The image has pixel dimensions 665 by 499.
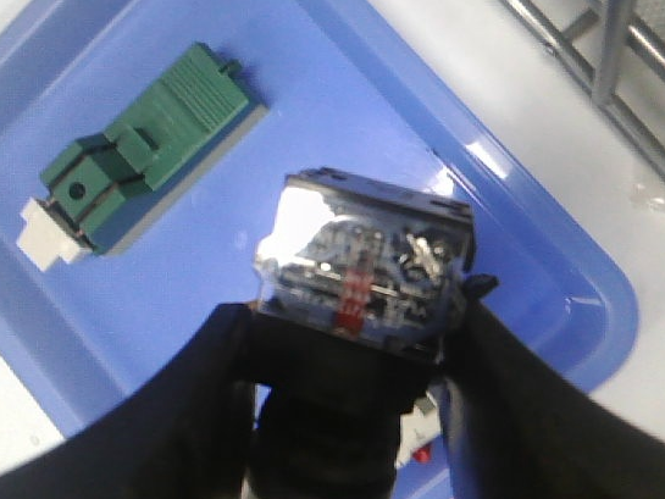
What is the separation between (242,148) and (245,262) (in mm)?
62

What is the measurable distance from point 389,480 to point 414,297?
36mm

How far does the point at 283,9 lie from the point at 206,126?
0.077m

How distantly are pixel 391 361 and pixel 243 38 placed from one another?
0.253m

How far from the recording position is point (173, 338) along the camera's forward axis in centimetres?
33.5

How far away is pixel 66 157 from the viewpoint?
0.289 meters

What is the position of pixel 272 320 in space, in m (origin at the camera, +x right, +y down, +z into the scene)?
(-0.011, 0.013, 0.109)

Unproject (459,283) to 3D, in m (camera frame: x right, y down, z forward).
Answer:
(0.022, 0.006, 0.106)

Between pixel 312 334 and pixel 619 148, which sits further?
pixel 619 148

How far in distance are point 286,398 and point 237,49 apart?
0.246 metres

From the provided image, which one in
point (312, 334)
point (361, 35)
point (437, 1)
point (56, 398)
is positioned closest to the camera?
point (312, 334)

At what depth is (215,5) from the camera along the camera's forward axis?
12.41 inches

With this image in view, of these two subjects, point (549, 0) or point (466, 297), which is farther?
point (549, 0)

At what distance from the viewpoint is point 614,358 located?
0.262m

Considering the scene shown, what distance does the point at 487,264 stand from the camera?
29.7 cm

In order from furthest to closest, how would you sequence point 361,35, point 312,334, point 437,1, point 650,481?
point 437,1
point 361,35
point 312,334
point 650,481

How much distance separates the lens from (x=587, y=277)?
262mm

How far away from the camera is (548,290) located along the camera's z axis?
11.50 inches

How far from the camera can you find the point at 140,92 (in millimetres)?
328

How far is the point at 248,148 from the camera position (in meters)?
0.318

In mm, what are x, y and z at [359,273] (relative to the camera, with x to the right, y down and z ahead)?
(5, 4, 104)

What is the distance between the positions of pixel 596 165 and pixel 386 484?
22.6cm

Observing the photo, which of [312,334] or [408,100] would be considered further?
[408,100]
